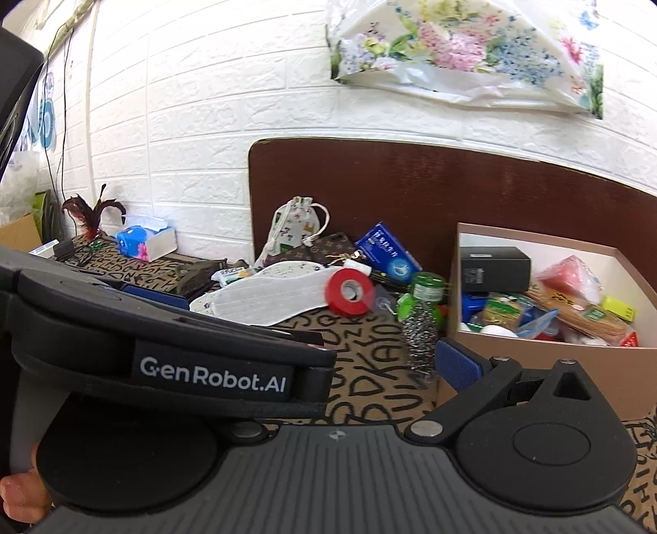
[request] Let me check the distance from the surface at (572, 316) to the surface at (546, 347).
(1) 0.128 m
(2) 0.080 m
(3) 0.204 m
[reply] (1)
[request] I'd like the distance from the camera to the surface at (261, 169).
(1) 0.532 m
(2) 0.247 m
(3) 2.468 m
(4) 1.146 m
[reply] (1)
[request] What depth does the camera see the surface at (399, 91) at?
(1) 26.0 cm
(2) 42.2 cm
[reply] (2)
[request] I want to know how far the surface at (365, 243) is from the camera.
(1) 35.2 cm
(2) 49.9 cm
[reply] (2)
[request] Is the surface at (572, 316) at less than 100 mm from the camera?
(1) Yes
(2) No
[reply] (2)
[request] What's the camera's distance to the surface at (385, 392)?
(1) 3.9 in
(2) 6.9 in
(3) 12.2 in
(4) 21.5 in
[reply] (3)
